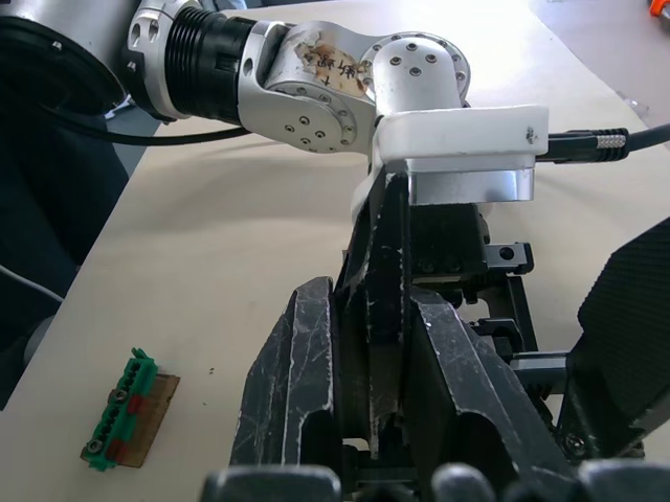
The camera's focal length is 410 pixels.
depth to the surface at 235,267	0.23 m
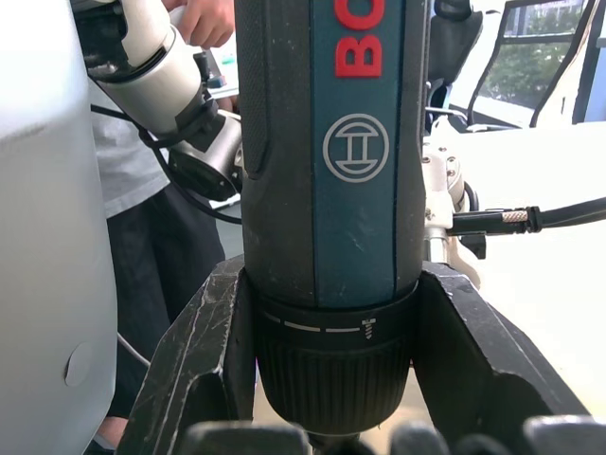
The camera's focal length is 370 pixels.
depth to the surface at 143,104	0.24 m
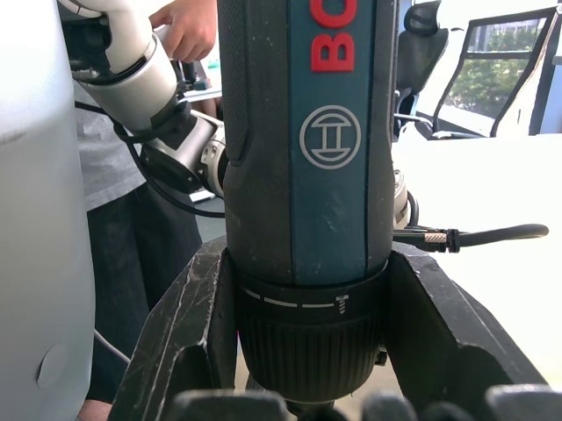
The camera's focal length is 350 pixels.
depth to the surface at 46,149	0.15 m
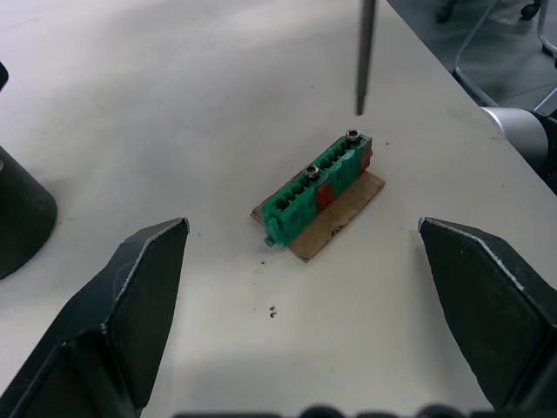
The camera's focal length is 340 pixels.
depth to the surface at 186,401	0.09 m
